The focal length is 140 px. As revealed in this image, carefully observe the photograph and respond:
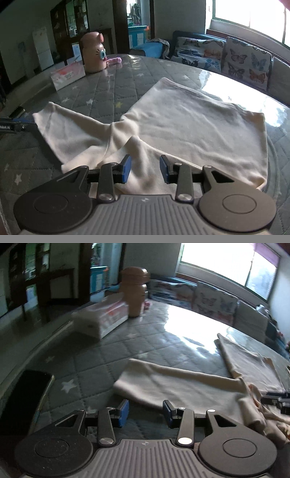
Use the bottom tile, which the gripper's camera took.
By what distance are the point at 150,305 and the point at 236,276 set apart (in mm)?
2634

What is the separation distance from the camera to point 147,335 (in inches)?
12.38

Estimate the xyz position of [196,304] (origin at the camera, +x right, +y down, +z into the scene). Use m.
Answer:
(0.645, -0.845, 1.501)

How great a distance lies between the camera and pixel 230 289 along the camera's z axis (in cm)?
180.0

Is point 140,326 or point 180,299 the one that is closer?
point 140,326

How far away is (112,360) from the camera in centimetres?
23.7

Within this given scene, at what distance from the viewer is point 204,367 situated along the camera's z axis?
0.864 ft

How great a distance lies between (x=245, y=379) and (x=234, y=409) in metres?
0.13

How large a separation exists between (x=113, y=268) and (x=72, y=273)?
172.9 cm

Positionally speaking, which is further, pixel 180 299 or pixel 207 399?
pixel 180 299

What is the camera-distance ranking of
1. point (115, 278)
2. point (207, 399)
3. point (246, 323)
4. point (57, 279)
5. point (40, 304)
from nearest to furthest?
point (207, 399), point (246, 323), point (57, 279), point (40, 304), point (115, 278)

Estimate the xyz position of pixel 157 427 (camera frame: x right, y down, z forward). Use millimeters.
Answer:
(15, 74, 162)

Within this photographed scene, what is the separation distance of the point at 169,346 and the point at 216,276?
2523 mm

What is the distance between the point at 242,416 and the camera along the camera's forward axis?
0.578 feet

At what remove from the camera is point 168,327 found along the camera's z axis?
0.37m

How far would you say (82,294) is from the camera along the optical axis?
80.59 inches

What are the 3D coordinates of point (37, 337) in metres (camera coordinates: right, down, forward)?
(-1.507, -0.448, 1.366)

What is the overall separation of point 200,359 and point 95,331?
0.771 feet

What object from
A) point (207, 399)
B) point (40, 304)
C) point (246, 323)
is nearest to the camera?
point (207, 399)

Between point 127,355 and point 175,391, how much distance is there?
0.11m

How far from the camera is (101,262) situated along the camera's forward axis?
280.9cm

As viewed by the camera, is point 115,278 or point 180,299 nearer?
point 180,299

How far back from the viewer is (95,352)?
24.5 cm
